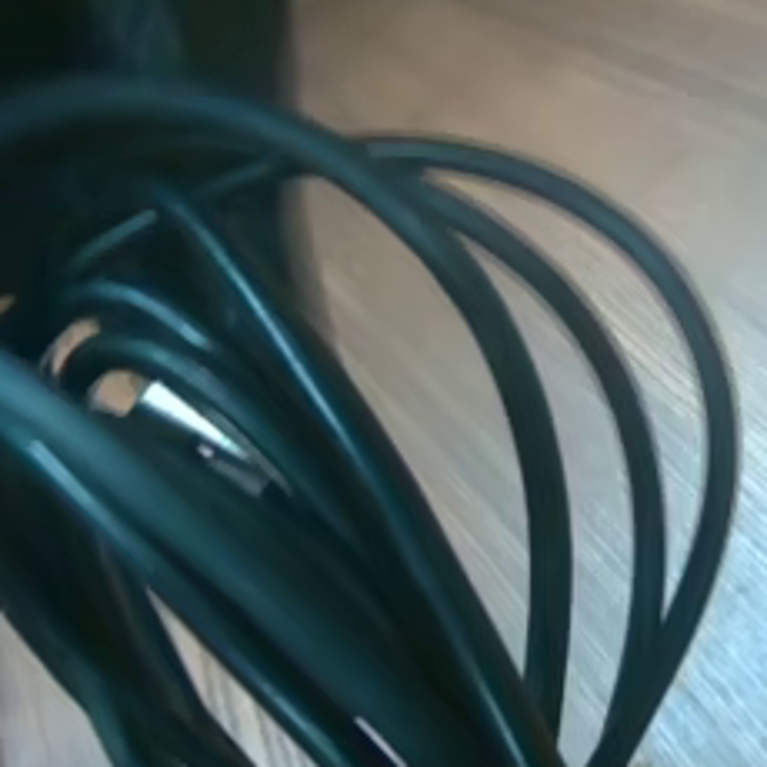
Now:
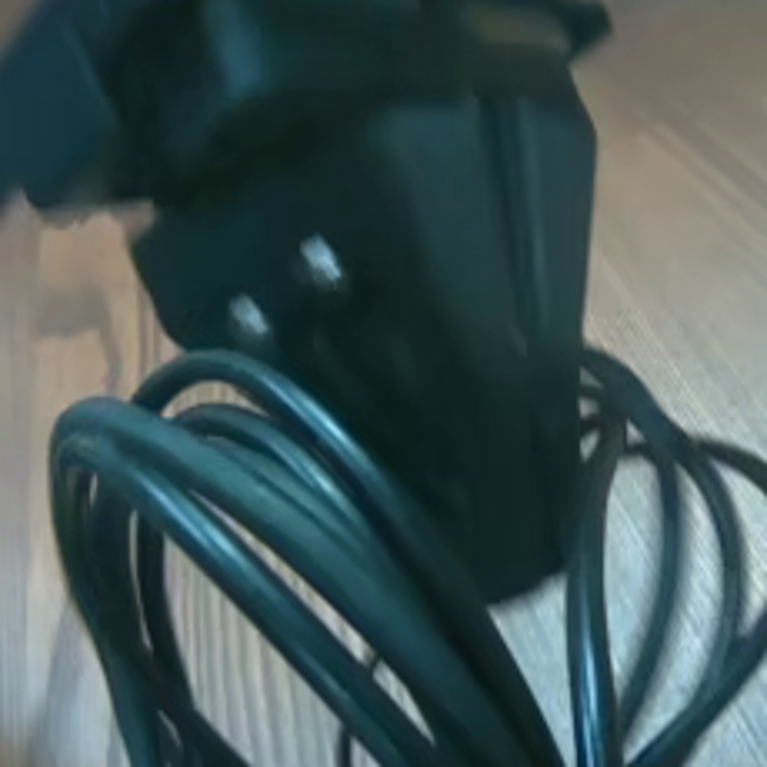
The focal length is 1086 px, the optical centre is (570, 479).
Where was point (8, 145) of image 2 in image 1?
moved
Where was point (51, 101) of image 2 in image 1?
moved
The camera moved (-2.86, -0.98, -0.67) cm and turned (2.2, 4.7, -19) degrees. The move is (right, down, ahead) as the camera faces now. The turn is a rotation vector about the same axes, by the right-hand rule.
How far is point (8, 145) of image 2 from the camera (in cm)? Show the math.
Same point in image 1: it moved, so can't triangulate
Depth by eye: about 15.6 cm
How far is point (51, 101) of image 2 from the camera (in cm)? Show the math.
Same point in image 1: it moved, so can't triangulate
Depth by eye: about 14.9 cm
